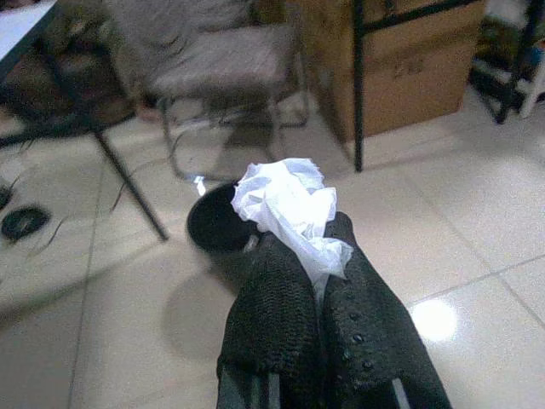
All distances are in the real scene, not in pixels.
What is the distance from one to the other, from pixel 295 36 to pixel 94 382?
114.9 cm

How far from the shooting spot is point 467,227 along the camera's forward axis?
95.8 cm

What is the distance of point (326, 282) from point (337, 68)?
119.1 cm

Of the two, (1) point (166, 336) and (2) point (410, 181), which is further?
(2) point (410, 181)

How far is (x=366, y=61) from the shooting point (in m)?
1.085

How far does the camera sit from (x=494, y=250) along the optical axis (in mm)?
897

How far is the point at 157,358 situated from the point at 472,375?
72.7cm

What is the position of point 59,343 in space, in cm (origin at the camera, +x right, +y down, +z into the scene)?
(-58.5, 38.0, 93.0)

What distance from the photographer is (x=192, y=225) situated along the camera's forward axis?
831 mm

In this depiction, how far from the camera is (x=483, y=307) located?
808 mm

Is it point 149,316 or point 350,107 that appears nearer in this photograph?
point 149,316

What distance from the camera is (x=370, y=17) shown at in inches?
37.18

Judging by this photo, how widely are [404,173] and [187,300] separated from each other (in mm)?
790

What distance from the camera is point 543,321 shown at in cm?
76.4

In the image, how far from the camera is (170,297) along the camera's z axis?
0.967 meters

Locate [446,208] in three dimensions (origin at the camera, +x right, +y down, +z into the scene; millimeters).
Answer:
(511, 12, 1011)

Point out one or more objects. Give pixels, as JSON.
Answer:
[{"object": "bin", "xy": [217, 225]}, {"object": "crumpled white tissue", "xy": [289, 205]}]
